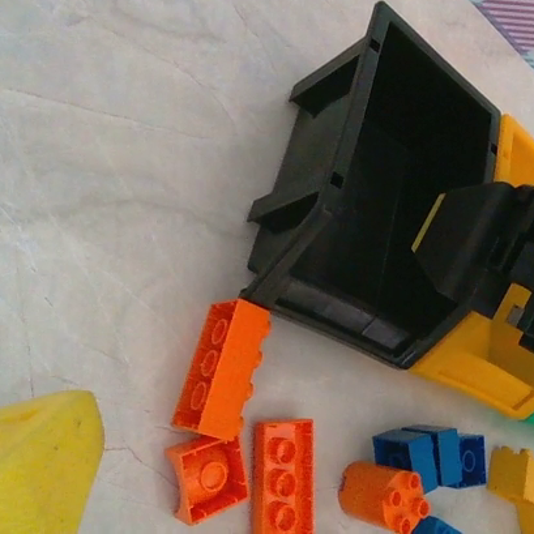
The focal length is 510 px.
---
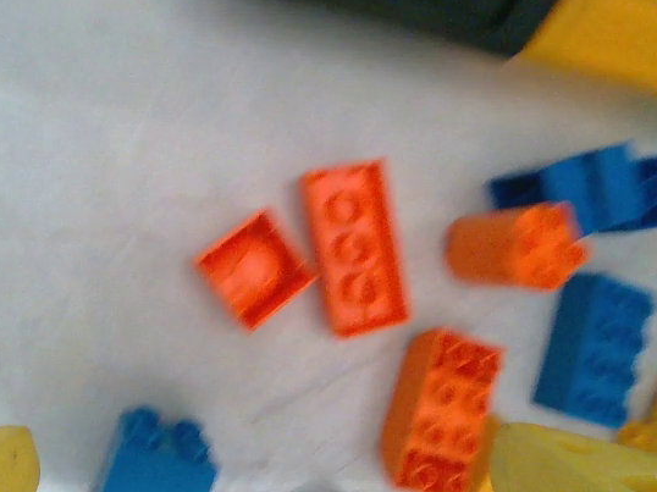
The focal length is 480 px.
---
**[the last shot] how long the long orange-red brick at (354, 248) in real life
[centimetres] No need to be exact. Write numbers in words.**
six centimetres

